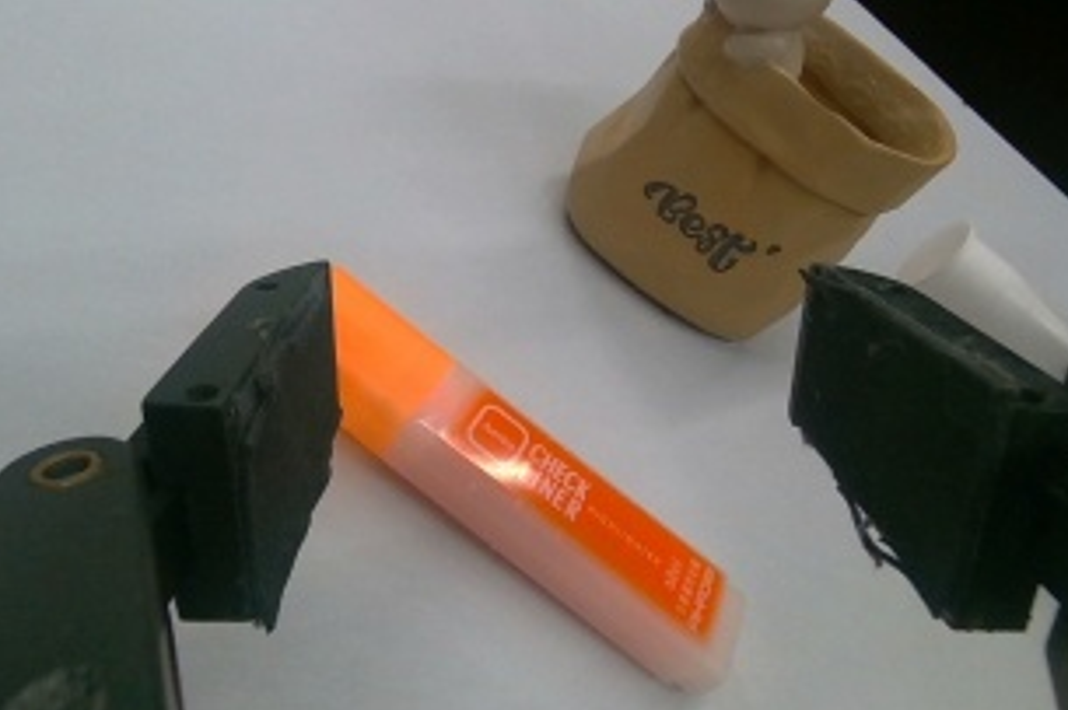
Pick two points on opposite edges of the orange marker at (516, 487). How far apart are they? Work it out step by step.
Real size ≈ 2.5 cm
Opposite edges: (477, 537), (554, 441)
Apparent size = √((554 - 477)² + (537 - 441)²) = 123 px
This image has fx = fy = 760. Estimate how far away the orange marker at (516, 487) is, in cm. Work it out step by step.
Depth = focal length · real size / apparent size = 760 · 2.5 / 123 = 15.4 cm
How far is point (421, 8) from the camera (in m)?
0.295
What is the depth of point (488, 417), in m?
0.157
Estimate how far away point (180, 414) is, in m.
0.068
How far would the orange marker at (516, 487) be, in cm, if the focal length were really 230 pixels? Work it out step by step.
Depth = focal length · real size / apparent size = 230 · 2.5 / 123 = 4.7 cm
